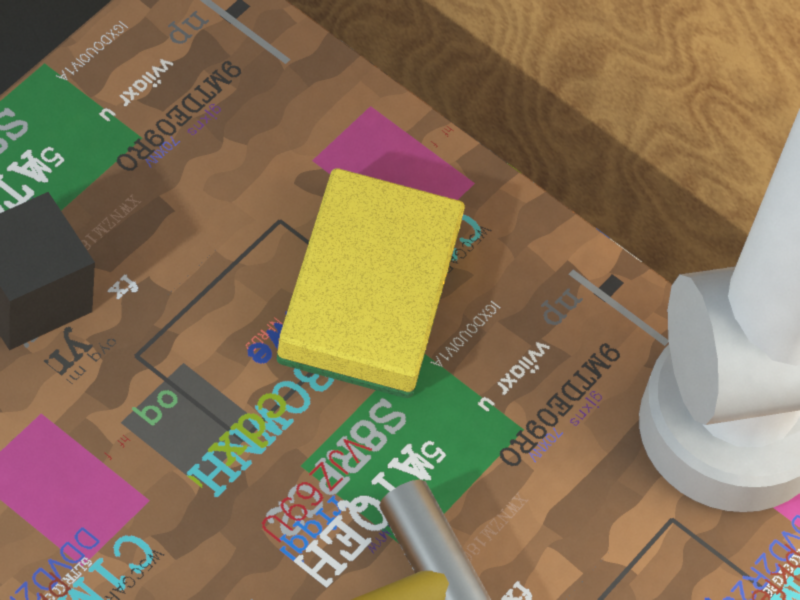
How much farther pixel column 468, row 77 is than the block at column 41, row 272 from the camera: twenty-six centimetres.
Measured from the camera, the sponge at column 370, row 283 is one hundred fifty-nine centimetres away.
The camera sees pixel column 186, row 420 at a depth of one hundred fifty-six centimetres.
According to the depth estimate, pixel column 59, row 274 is one hundred fifty-four centimetres from the camera.
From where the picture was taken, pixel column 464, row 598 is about one hundred forty-nine centimetres away.
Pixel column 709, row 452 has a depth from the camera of one hundred fifty-four centimetres.
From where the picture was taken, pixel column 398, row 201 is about one hundred sixty-one centimetres away.
